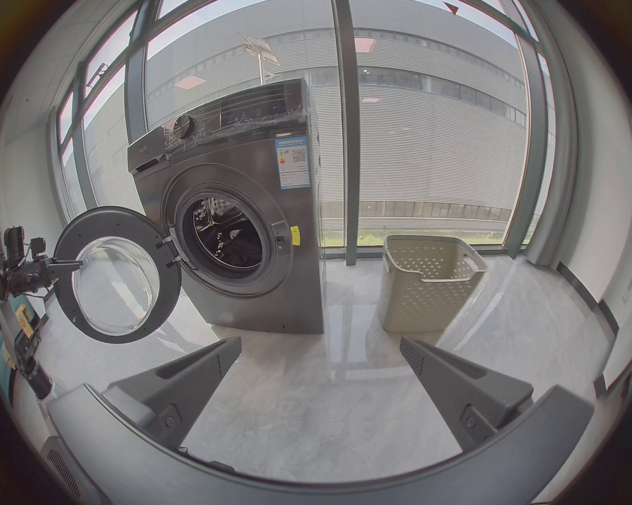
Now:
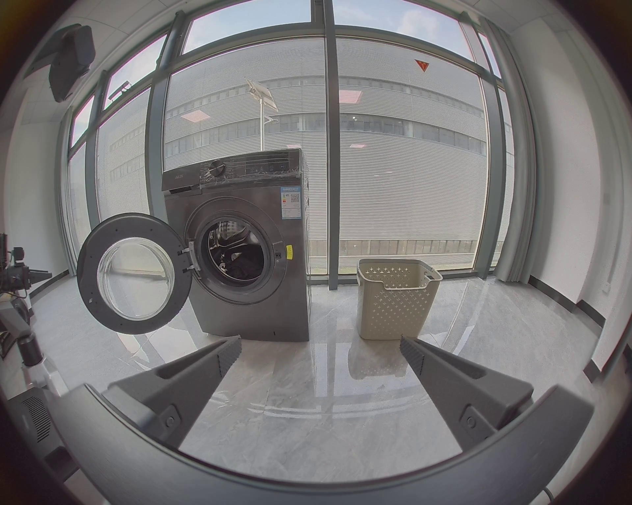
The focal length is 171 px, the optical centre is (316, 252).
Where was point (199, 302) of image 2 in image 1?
[196, 294]
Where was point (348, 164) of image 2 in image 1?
[368, 113]
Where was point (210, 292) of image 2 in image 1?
[205, 284]
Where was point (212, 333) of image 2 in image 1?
[217, 324]
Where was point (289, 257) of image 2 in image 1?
[296, 243]
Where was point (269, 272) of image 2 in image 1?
[270, 260]
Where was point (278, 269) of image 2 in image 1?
[281, 256]
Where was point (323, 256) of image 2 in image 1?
[338, 221]
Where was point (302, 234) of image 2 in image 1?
[312, 205]
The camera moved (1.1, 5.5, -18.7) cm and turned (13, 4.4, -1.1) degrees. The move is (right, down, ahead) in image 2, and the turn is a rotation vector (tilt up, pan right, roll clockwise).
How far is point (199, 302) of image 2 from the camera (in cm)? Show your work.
Same point in image 1: (196, 294)
Lens distortion: too large to triangulate
Estimated depth ≈ 71.2 cm
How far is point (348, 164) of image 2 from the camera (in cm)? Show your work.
Same point in image 1: (368, 113)
Lens distortion: too large to triangulate
Estimated depth ≈ 104.9 cm
